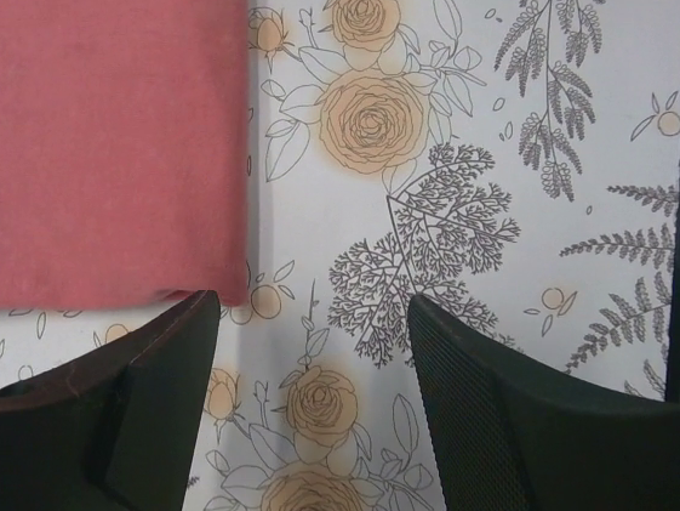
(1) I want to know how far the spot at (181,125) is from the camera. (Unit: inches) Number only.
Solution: 6.7
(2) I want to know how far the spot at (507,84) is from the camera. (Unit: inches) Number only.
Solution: 6.9
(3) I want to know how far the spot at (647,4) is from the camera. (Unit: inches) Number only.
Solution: 6.8
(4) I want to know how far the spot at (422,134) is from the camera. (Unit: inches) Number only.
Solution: 6.9
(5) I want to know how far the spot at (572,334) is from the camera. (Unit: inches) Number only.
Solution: 6.6
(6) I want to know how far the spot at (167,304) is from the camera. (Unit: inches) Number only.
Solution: 7.1
